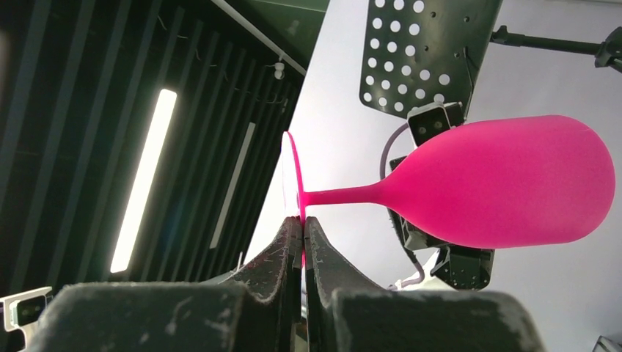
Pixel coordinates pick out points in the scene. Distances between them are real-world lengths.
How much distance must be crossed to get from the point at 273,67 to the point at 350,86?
185.5 cm

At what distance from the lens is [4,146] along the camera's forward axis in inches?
51.83

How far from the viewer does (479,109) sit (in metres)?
0.806

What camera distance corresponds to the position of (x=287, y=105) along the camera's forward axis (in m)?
2.969

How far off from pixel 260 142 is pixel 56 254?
1649 mm

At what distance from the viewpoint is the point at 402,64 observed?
27.71 inches

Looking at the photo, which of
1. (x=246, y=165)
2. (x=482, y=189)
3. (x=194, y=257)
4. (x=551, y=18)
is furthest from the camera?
(x=246, y=165)

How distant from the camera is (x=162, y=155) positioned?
6.782 feet

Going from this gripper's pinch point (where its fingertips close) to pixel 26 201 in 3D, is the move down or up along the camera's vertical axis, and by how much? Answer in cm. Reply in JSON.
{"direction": "down", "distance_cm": 8.8}

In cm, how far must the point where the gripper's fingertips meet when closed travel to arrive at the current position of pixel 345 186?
79.1

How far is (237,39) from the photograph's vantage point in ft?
7.201

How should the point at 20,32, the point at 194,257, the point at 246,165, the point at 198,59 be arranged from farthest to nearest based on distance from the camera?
the point at 246,165, the point at 194,257, the point at 198,59, the point at 20,32

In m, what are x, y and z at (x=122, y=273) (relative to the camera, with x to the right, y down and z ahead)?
(-1.248, 0.632, 2.073)

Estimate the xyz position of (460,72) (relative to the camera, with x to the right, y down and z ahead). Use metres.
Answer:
(0.300, -0.210, 0.630)

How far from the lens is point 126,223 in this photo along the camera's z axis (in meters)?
1.955

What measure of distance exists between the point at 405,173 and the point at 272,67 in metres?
2.644

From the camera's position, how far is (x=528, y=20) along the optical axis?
2.515 ft

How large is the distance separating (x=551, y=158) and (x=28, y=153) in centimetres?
188.2

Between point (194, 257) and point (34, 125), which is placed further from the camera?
point (194, 257)

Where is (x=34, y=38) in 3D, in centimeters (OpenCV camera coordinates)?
(-112.1, -56.5, 126.9)

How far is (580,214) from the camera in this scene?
15.6cm

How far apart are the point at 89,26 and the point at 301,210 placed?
5.815ft

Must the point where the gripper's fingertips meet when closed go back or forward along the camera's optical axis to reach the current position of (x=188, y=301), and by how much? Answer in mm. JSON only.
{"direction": "back", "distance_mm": 116}

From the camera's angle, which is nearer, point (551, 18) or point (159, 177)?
point (551, 18)

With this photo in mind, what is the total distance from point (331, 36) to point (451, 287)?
0.801 meters

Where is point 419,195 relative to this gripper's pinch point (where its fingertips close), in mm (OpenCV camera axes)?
(62, -11, 19)

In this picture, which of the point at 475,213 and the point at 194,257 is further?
the point at 194,257
